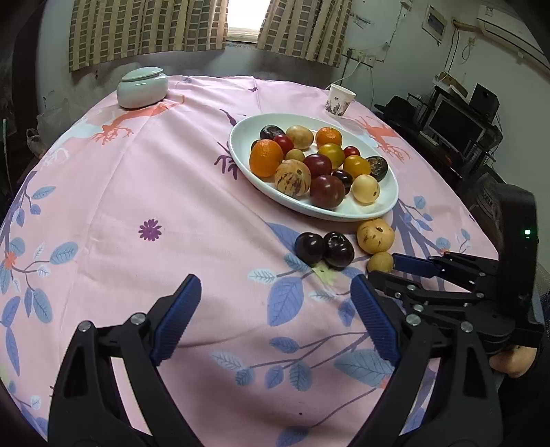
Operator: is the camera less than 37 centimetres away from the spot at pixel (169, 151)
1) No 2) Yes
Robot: 2
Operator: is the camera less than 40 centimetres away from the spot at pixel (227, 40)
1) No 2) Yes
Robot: 1
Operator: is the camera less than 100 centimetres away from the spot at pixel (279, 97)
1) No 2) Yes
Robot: 2
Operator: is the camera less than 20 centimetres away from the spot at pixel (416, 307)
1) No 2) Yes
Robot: 2
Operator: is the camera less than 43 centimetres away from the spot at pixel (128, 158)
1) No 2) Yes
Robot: 2
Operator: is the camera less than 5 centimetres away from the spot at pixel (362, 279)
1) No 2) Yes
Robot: 1
